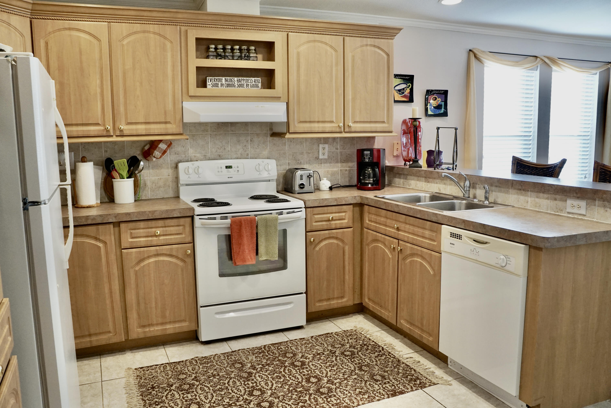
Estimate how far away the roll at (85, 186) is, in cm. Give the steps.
Edge pixels: (83, 162), (87, 205)
Actual span: about 28.9 cm
Span in the image = sqrt((87 - 83)^2 + (205 - 162)^2) = 43 px
Focal length: about 470 px
Depth = focal length * actual span / span in the image = 470 * 28.9 / 43 = 315.9 cm
